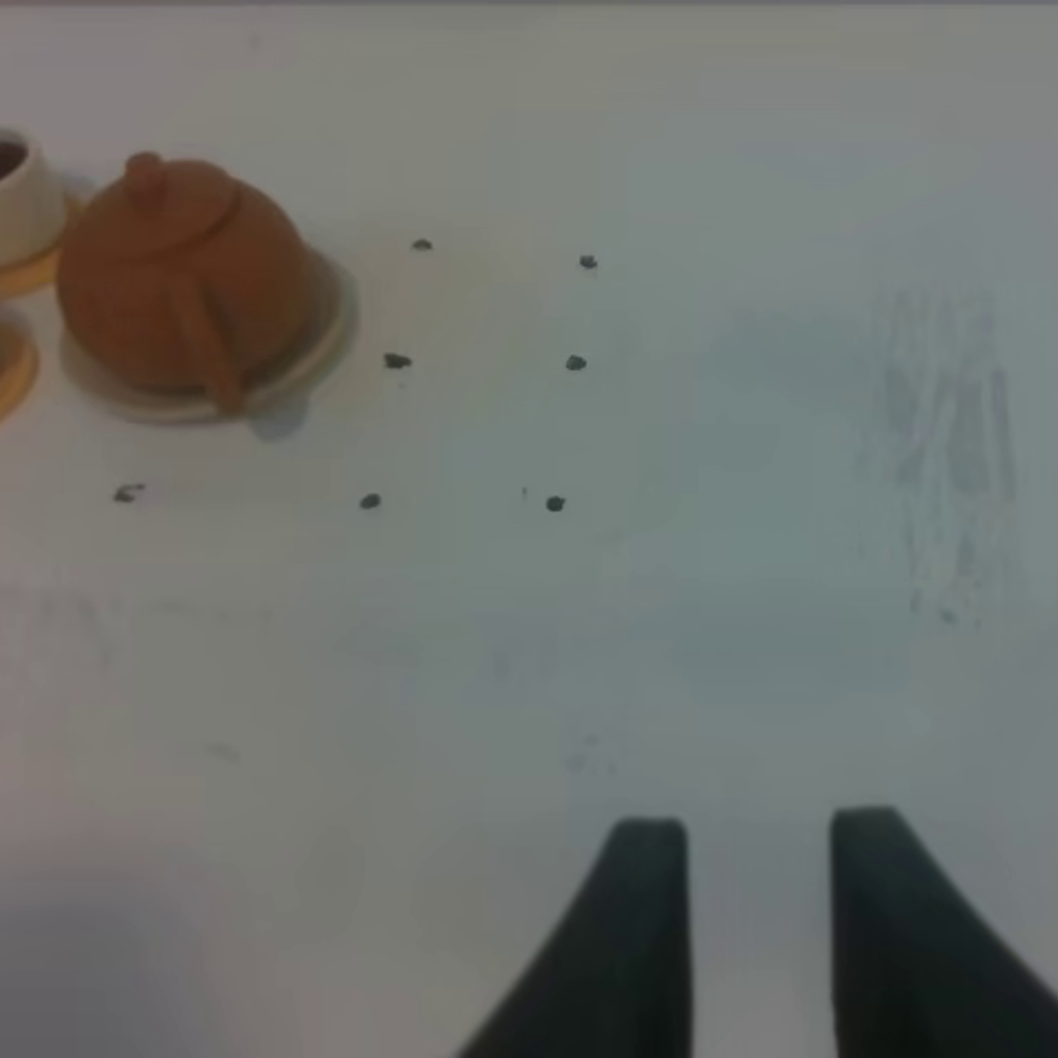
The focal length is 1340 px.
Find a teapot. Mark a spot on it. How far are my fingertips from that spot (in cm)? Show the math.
Where the fingertips would meet: pixel (731, 867), depth ≈ 12.0 cm
Teapot: pixel (181, 274), depth ≈ 46.5 cm
Forward = object depth - fingertip depth = 46.5 - 12.0 = 34.5 cm
Right of the fingertips ≈ -18.2 cm
Down from the fingertips ≈ -11.9 cm
Total distance = sqrt(forward^2 + right^2 + down^2) = sqrt(34.5^2 + (-18.2)^2 + (-11.9)^2) = 40.8 cm
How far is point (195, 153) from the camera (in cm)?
60.4
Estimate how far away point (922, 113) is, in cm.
60.9
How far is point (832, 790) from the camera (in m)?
0.402
